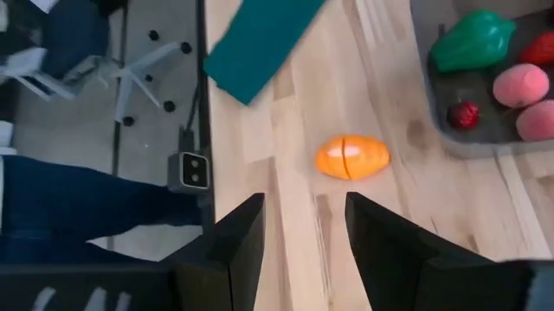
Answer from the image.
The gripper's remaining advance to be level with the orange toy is 148 millimeters.
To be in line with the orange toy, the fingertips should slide 53 millimeters right.
